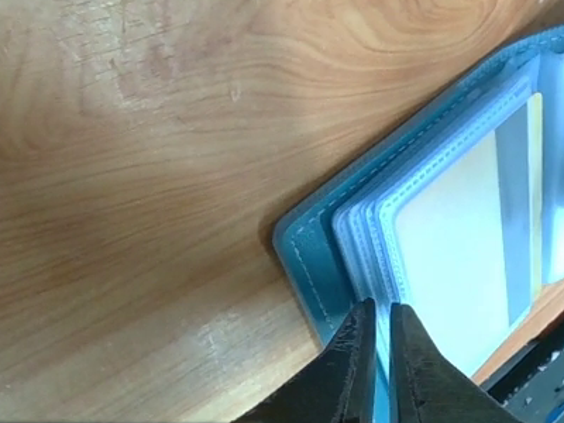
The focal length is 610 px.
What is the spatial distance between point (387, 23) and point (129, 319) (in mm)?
77

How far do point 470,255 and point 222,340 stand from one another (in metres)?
0.069

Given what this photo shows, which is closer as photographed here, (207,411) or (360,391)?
(360,391)

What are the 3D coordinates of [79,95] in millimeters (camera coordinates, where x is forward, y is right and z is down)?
(96, -29, -17)

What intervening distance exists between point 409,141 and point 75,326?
78mm

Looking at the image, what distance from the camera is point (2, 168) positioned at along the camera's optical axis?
0.095m

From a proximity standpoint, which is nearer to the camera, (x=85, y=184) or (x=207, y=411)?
(x=85, y=184)

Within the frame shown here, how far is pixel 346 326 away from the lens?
0.121 meters

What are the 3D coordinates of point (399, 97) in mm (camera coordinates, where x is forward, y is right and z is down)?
(135, 27, -25)

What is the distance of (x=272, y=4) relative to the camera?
10.7 centimetres

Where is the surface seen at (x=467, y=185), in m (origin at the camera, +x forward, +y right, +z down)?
(0.143, 0.045, -0.006)

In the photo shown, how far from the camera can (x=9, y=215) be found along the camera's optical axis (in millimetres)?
98

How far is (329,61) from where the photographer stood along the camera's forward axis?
0.119 meters

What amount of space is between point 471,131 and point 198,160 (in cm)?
6.2

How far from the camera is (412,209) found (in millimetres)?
134

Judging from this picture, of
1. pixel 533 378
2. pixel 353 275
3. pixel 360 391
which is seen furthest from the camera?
pixel 533 378

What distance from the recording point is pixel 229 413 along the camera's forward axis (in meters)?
0.149

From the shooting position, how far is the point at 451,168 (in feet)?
0.446

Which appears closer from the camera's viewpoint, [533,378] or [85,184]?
[85,184]

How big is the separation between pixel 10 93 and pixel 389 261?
0.261 ft

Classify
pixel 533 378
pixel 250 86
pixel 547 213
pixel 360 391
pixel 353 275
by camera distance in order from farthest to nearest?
pixel 533 378
pixel 547 213
pixel 353 275
pixel 250 86
pixel 360 391

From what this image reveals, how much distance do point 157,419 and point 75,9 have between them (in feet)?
0.281

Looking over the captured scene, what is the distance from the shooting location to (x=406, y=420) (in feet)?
0.269
